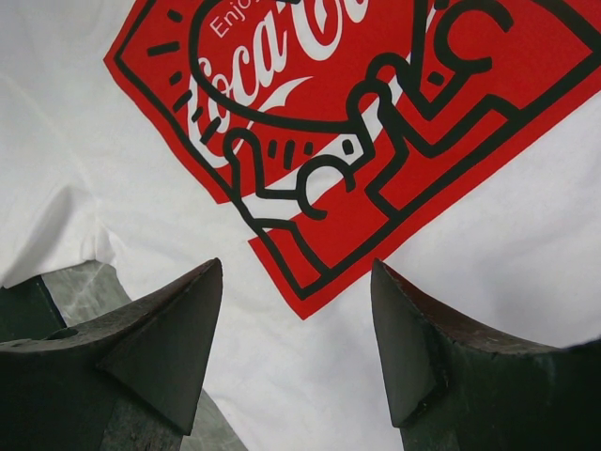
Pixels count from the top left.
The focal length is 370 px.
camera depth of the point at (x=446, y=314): 9 cm
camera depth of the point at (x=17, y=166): 33 cm
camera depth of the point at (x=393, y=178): 23 cm
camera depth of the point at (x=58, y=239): 32 cm
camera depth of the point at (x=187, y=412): 11 cm
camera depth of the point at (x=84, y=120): 30 cm
